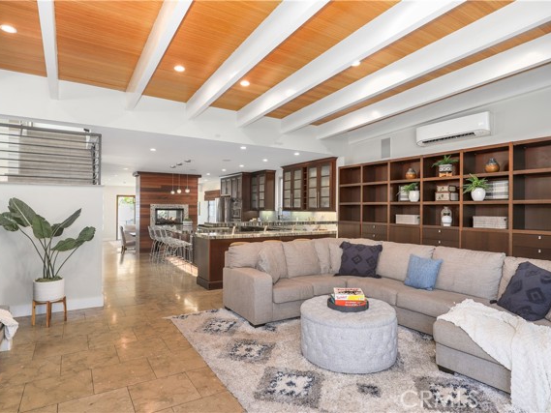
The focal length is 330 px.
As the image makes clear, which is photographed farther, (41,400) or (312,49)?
(312,49)

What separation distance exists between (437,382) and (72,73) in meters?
5.28

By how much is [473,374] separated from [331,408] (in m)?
1.21

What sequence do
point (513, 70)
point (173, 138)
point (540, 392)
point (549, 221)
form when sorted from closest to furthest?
1. point (540, 392)
2. point (513, 70)
3. point (549, 221)
4. point (173, 138)

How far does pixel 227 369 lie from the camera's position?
283 centimetres

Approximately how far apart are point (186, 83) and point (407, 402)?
4396 millimetres

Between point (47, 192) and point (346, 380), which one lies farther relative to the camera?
point (47, 192)

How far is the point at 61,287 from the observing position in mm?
4103

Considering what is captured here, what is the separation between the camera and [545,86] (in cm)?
420

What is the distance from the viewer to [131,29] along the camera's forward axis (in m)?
3.22

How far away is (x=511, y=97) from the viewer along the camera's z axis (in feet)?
15.0

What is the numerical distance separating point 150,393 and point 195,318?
1619 millimetres

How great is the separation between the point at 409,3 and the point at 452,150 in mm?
3219

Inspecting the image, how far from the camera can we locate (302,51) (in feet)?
11.9

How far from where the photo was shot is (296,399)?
2373 millimetres

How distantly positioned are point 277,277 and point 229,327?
859 mm

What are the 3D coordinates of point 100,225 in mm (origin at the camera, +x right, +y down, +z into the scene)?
(-2492, 275, 4737)

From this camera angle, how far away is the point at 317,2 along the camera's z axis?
2464 mm

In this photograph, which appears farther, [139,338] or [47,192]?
[47,192]

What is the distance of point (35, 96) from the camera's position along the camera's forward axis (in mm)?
4428

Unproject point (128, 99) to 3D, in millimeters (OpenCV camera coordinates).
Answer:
(-2101, -1537, 4750)

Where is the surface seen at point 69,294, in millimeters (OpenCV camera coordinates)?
(-2838, 1213, 4591)

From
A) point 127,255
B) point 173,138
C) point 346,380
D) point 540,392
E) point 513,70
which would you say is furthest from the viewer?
point 127,255
